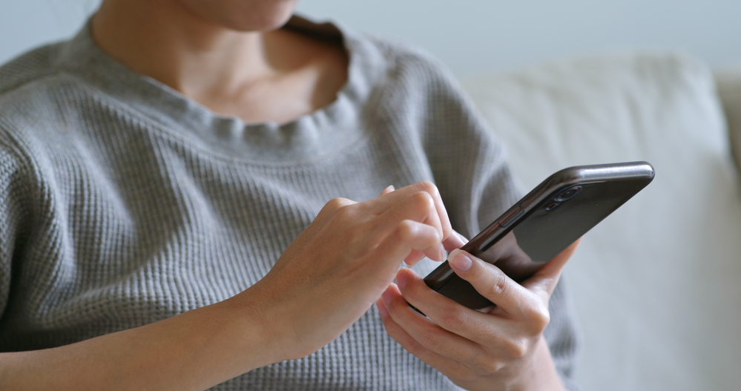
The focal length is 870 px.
The spot at pixel x=300, y=265 appears at a camera distance of 47.1 cm.
Of the spot at pixel x=292, y=188 and the black phone at x=544, y=224, the one in front from the camera's view is the black phone at x=544, y=224.
Of the spot at pixel x=46, y=56 and the spot at pixel x=136, y=305, the shallower in depth is the spot at pixel x=136, y=305.
